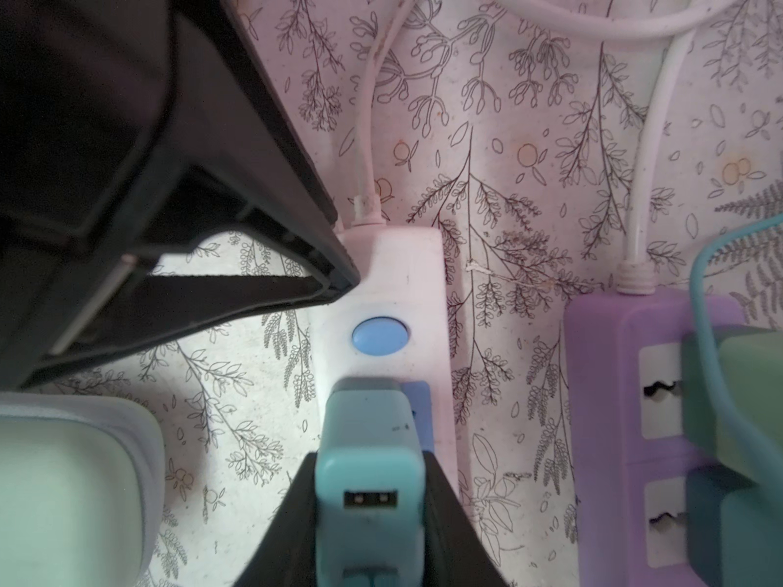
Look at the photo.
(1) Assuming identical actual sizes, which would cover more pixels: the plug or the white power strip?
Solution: the plug
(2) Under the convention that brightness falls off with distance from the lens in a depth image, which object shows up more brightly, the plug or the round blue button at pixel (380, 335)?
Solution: the plug
